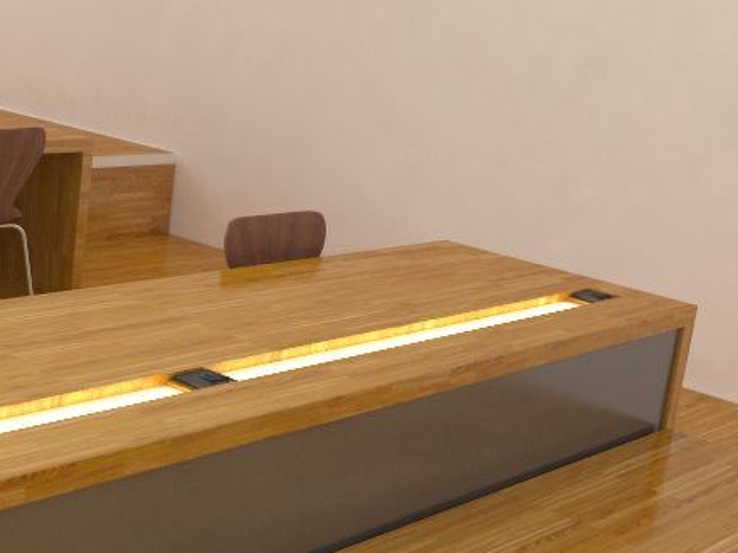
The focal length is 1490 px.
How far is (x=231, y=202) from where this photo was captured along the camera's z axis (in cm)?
658

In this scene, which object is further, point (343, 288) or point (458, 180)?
point (458, 180)

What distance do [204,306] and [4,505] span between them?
1.12 m

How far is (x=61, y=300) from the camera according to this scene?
301 centimetres

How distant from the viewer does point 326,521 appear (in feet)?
8.91

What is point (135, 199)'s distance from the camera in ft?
21.6

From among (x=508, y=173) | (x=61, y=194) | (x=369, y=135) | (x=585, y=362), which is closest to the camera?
(x=585, y=362)

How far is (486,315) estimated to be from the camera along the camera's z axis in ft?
11.3

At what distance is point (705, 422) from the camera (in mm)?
4968

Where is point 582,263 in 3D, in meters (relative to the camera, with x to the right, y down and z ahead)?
(0.78, -0.05, 5.57)

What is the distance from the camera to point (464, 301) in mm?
3487

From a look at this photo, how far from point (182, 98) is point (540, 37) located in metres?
1.83

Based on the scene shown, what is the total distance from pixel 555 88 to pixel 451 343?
2668 mm

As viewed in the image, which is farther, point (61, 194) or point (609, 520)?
point (61, 194)

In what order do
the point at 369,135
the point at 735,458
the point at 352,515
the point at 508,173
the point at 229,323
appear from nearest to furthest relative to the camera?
the point at 352,515
the point at 229,323
the point at 735,458
the point at 508,173
the point at 369,135

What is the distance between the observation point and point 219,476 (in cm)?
243

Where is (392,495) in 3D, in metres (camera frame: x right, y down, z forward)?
(0.04, 0.42, 2.87)

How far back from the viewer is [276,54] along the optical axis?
634cm

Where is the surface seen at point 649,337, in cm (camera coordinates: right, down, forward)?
(67, 15, 364)

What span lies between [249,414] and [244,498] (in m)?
0.15

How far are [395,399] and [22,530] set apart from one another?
0.89 meters

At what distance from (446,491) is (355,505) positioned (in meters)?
0.32
